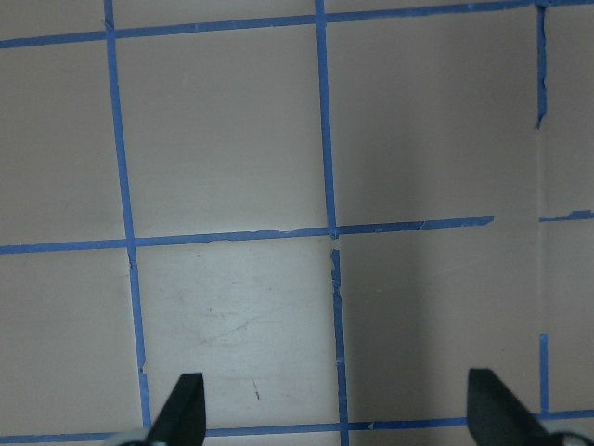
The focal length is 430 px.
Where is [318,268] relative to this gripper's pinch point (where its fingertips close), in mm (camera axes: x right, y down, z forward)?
(10, -6, 349)

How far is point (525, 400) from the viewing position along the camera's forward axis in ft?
1.692

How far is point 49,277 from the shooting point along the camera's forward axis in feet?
1.699

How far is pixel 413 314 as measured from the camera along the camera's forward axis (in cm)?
51.1

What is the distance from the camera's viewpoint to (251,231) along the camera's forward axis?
0.507 metres

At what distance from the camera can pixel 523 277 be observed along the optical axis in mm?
503

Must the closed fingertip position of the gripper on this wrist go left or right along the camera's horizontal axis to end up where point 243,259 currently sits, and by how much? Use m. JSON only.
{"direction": "left", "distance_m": 0.079}

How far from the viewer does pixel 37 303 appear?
0.521m

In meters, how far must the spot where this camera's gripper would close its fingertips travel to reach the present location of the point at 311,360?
0.373

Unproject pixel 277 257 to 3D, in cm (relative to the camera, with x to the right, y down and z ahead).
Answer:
(-2.5, 3.9, 50.9)

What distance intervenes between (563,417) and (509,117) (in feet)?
1.195

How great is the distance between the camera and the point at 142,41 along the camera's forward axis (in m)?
0.491

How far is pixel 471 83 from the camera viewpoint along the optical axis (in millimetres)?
487

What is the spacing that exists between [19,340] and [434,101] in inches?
22.51

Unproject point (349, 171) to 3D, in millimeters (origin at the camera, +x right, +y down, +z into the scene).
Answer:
(58, -62, 499)

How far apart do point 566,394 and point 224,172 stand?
487 mm

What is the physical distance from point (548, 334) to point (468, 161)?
22.7 cm

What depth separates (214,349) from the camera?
0.520m

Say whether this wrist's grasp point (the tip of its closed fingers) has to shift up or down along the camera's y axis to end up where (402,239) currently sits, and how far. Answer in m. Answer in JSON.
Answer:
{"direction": "up", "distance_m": 0.041}

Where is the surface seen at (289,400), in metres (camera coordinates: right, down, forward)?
(-0.013, 0.214, 0.523)

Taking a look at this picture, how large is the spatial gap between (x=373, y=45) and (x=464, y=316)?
0.331 metres

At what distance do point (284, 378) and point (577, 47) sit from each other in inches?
20.02
